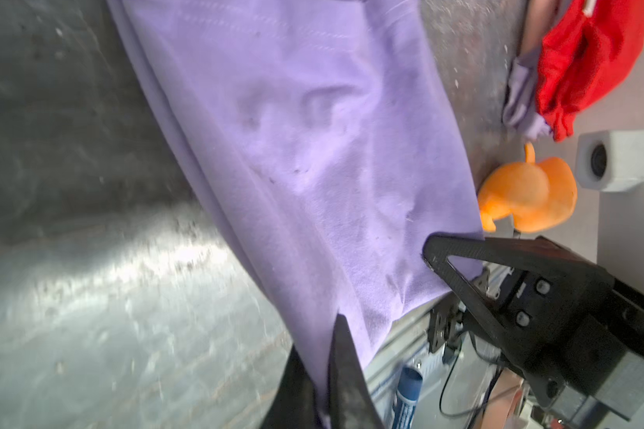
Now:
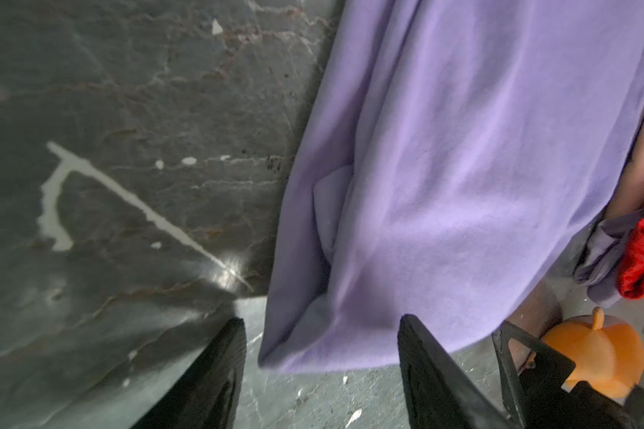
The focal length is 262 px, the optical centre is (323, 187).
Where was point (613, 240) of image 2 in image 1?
[528, 70]
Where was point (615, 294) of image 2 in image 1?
[536, 118]
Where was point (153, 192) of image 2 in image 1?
out of view
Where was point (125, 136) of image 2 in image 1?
out of view
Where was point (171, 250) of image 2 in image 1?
out of view
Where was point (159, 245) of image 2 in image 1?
out of view
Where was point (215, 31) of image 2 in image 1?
out of view
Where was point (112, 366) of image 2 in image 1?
out of view
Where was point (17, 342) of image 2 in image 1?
out of view
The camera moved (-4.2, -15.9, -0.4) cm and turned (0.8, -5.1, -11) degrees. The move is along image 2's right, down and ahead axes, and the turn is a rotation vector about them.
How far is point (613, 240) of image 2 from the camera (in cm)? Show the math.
In image 1: (528, 70)
Lens distortion: small, but non-square pixels can throw off triangulation
Depth ≈ 35.6 cm
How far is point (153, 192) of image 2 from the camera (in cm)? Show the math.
In image 1: out of view, so can't triangulate
Depth ≈ 7.2 cm
